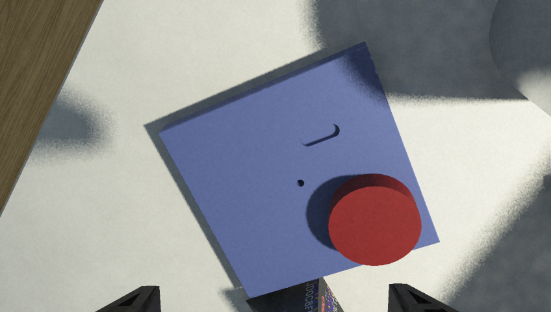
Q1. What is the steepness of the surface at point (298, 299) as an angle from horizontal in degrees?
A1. 90

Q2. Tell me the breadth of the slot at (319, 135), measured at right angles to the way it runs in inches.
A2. 0.3

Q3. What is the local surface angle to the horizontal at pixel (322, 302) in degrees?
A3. 90

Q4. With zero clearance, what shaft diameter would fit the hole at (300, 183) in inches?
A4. 0.2

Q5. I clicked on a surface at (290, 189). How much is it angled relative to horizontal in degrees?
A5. 0

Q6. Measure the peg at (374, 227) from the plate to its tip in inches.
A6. 0.7

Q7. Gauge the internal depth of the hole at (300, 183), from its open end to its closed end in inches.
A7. 0.3

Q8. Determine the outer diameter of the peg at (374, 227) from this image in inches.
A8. 2.1

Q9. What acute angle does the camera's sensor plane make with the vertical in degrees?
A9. 67

